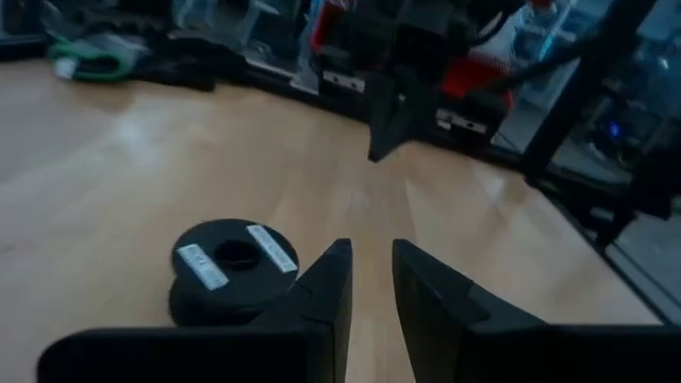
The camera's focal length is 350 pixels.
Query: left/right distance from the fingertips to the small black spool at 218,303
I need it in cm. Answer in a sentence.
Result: The TCP must translate sideways to align with the small black spool at 218,303, by 6.7 centimetres to the left.
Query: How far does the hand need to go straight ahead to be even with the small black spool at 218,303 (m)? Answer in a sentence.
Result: The small black spool at 218,303 lies ahead of the gripper tips, along the gripper axis, by 0.034 metres.
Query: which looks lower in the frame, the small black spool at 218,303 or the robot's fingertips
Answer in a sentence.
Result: The small black spool at 218,303 is lower in the frame.
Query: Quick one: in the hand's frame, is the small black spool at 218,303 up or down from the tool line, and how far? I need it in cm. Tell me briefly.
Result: Shift 4.6 centimetres down.
